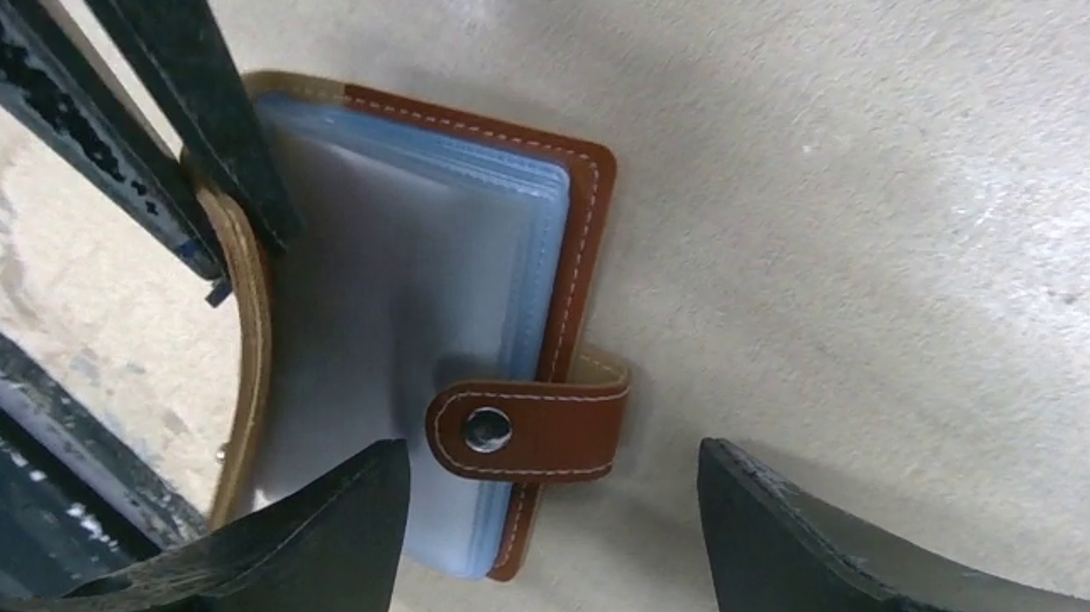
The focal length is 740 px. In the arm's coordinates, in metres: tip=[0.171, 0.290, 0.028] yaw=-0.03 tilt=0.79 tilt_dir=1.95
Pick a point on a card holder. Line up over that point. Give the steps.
Card holder: pixel (426, 287)
Going straight down, the gripper lands at: (548, 462)
Error right in the picture ≈ -0.019 m
Error up in the picture ≈ 0.034 m
Picture right, in the arm's axes = (cos(yaw), sin(yaw)) = (cos(-0.03), sin(-0.03)) = (1.000, -0.030)
Picture up, in the arm's axes = (-sin(yaw), cos(yaw)) = (0.030, 1.000)
Move = error right × picture right + error up × picture up = -0.019 × (1.000, -0.030) + 0.034 × (0.030, 1.000) = (-0.018, 0.035) m
Goal = tip + move = (0.171, 0.290) + (-0.018, 0.035) = (0.153, 0.325) m
Distance to move = √((-0.018)² + 0.035²) = 0.039 m
Already lined up (within 0.02 m)? 0.039 ≥ 0.02, so no
